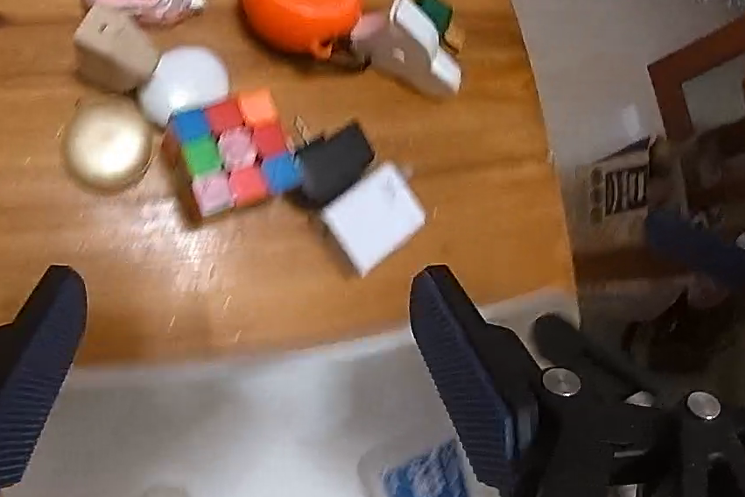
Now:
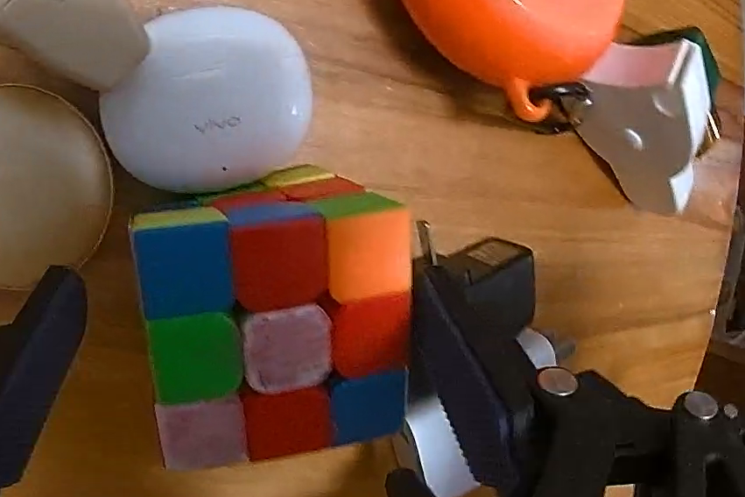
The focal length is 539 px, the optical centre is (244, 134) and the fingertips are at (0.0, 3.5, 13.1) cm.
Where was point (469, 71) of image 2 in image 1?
[291, 48]
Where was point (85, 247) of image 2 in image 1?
[145, 159]
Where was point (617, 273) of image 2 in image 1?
[443, 138]
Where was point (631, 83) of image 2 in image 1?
[377, 28]
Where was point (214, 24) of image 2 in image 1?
[179, 55]
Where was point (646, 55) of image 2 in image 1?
[382, 13]
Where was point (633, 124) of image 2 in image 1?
[395, 49]
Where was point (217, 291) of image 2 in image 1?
[204, 129]
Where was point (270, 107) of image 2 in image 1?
[211, 81]
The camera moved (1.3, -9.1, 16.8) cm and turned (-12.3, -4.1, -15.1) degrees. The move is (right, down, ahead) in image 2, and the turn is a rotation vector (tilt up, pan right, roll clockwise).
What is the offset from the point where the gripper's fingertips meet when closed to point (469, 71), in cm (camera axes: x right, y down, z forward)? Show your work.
Match in image 1: (291, 48)
Lens distortion: significant, but it mostly cancels in the depth
With the camera's turn undone = (291, 48) rotated by (12.3, 4.1, 15.1) degrees = (372, -55)
Parallax in y = -55 - 71 = -126 px
Pixels from centre = -55 - 134 = -189 px
Depth = (focal length × move down - pixels from centre × move ahead) / parallax = (539 × (-9.1) - (-189) × 16.8) / (-126) = (-4904.9 - (-3175.2)) / (-126) = -1729.7 / (-126) = 13.7 cm
Right of the camera ≈ 6.1 cm
Down from the camera ≈ -1.7 cm
From the fingertips = (right, down, depth) - fingertips = (6.1, -1.7, 13.7) - (0.0, 3.5, 13.1) = (6.1, -5.2, 0.6) cm
Between the fingers? no
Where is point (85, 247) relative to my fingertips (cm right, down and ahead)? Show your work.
Match in image 1: (145, 159)
Lens distortion: small
With the camera's turn undone = (145, 159) rotated by (12.3, 4.1, 15.1) degrees = (195, 22)
Parallax in y = 22 - 247 = -225 px
Pixels from centre = 22 - 134 = -112 px
Depth = (focal length × move down - pixels from centre × move ahead) / parallax = (539 × (-9.1) - (-112) × 16.8) / (-225) = (-4904.9 - (-1881.6)) / (-225) = -3023.3 / (-225) = 13.4 cm
Right of the camera ≈ -4.2 cm
Down from the camera ≈ 2.9 cm
From the fingertips = (right, down, depth) - fingertips = (-4.2, 2.9, 13.4) - (0.0, 3.5, 13.1) = (-4.2, -0.6, 0.3) cm
Between the fingers? maybe
